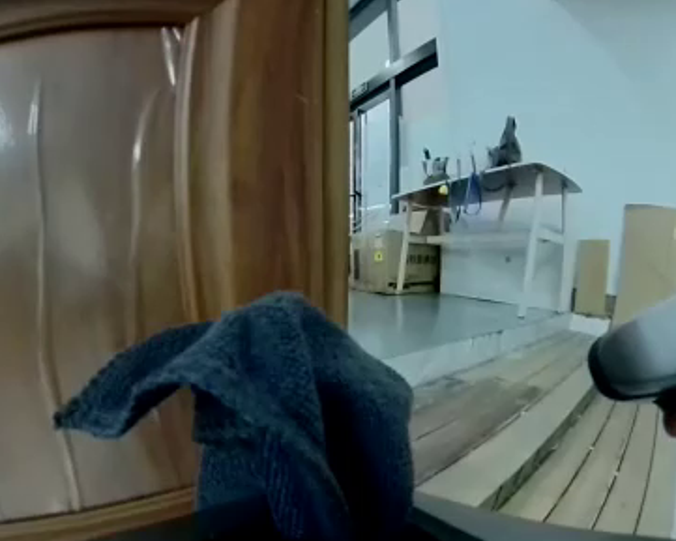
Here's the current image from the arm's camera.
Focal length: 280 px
> Can you tell how far point (461, 367) is from the camera?
809 mm
> In this photo, does point (210, 193) lie less than 50 mm from the point the shot was taken from?
nope
> What is the depth value of point (536, 322)?
1163 mm
> what is distance of point (143, 465) to the camera
77 mm
> Compute the norm of the vector from point (461, 367) to point (210, 193).
900 mm
